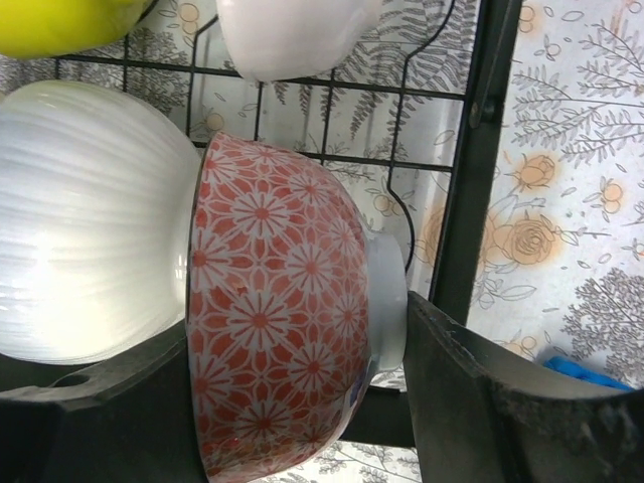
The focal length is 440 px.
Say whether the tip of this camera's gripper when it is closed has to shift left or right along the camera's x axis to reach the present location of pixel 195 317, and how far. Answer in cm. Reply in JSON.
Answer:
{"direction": "left", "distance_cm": 2.5}

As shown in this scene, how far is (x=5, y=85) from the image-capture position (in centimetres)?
24.7

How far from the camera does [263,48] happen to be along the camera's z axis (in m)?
0.157

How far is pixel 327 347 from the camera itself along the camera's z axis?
0.335ft

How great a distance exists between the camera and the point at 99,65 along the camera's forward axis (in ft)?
0.798

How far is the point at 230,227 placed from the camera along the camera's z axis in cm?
10.2

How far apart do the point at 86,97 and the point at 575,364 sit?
0.898 ft

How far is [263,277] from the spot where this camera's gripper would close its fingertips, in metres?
0.052

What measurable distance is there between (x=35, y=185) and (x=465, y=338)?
13.1cm

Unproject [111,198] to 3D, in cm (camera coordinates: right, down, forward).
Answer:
(-6.9, -1.4, 14.1)

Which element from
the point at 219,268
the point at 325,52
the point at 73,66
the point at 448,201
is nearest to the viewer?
the point at 219,268

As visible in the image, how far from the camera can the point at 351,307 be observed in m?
0.108

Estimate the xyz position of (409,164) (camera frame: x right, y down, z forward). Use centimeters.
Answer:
(4.9, -4.3, 24.5)

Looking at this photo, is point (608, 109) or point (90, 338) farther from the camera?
point (608, 109)

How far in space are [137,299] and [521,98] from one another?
21.8 cm

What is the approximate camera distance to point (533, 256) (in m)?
0.252

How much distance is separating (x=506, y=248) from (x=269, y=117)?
0.509 ft

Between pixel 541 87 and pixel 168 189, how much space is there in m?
0.204

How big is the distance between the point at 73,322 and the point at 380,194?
6.53 inches

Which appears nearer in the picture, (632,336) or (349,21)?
(349,21)

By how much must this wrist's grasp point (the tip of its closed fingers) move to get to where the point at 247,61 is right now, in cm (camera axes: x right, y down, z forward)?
(-2.6, -8.7, 1.4)

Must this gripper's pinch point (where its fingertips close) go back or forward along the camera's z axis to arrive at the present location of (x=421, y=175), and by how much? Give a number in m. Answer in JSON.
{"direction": "forward", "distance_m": 0.098}

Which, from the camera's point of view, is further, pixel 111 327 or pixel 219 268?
pixel 111 327

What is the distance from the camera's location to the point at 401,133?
0.244m

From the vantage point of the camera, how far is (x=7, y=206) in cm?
13.0

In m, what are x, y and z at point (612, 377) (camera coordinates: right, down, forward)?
(0.176, 0.083, 0.261)

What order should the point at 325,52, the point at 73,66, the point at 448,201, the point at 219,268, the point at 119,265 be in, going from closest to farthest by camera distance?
the point at 219,268 → the point at 119,265 → the point at 325,52 → the point at 448,201 → the point at 73,66
